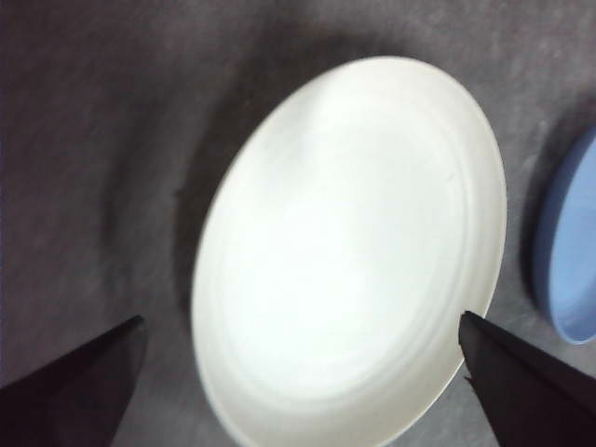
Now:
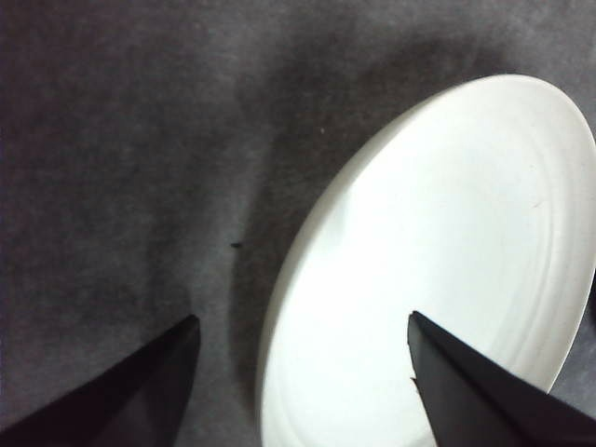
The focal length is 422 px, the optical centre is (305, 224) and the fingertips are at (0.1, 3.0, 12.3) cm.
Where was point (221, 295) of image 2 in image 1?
[165, 235]
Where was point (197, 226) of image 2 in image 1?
[144, 174]
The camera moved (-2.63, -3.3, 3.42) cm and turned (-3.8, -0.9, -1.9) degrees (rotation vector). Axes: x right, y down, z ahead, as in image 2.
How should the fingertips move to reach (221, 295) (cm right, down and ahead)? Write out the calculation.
Same point in image 1: (165, 235)
Lens distortion: small
With the camera's turn undone = (165, 235) rotated by (3.8, 0.9, 1.9) degrees = (172, 202)
Shift in y = 202 - 295 = -93 px
Pixels from centre = 202 - 224 = -22 px
Depth = (focal length * move down - pixels from centre * move ahead) / shift = (422 * (-3.3) - (-22) * 3.42) / (-93) = (-1392.6 - (-75.24)) / (-93) = -1317.36 / (-93) = 14.2 cm
Right of the camera = (x - centre x) * depth / focal length = (221 - 305) * 14.2 / 422 = -2.8 cm
Down from the camera = (y - centre y) * depth / focal length = (295 - 224) * 14.2 / 422 = 2.4 cm
From the fingertips = (right, down, depth) - fingertips = (-2.8, 2.4, 14.2) - (0.1, 3.0, 12.3) = (-2.9, -0.6, 1.9) cm
Would the fingertips close on that exact spot? no
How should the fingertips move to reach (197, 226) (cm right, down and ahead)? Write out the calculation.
Same point in image 1: (144, 174)
Lens distortion: small
With the camera's turn undone = (144, 174) rotated by (3.8, 0.9, 1.9) degrees = (152, 140)
Shift in y = 140 - 226 = -86 px
Pixels from centre = 140 - 224 = -84 px
Depth = (focal length * move down - pixels from centre * move ahead) / shift = (422 * (-3.3) - (-84) * 3.42) / (-86) = (-1392.6 - (-287.28)) / (-86) = -1105.32 / (-86) = 12.9 cm
Right of the camera = (x - centre x) * depth / focal length = (197 - 305) * 12.9 / 422 = -3.3 cm
Down from the camera = (y - centre y) * depth / focal length = (226 - 224) * 12.9 / 422 = 0.1 cm
From the fingertips = (right, down, depth) - fingertips = (-3.3, 0.1, 12.9) - (0.1, 3.0, 12.3) = (-3.4, -2.9, 0.6) cm
Would the fingertips close on that exact spot? no
